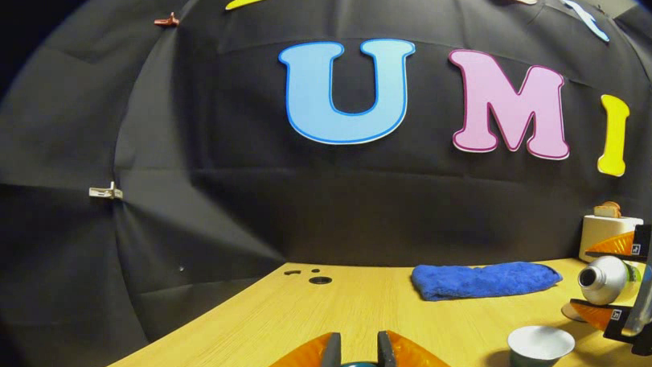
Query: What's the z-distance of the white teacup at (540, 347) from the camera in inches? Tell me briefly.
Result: About 5.7 inches.
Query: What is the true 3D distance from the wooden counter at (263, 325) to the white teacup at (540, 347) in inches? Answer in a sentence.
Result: It comes to 15.0 inches.
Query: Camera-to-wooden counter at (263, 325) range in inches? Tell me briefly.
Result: 12.7 inches or so.
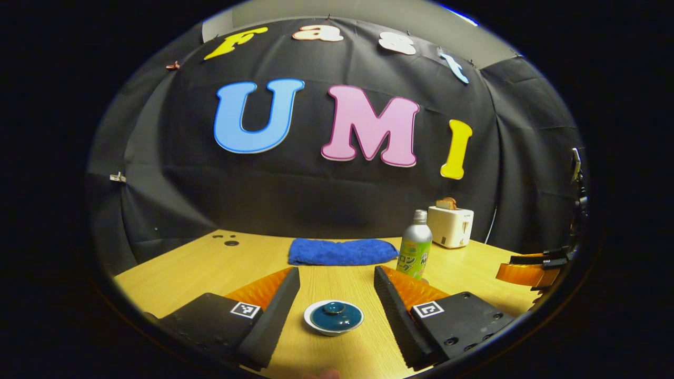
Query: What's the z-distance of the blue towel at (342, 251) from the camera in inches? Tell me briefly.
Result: About 19.2 inches.
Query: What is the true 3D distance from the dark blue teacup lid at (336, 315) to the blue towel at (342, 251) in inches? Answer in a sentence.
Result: It comes to 13.2 inches.
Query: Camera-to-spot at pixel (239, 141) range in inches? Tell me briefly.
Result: 19.1 inches or so.
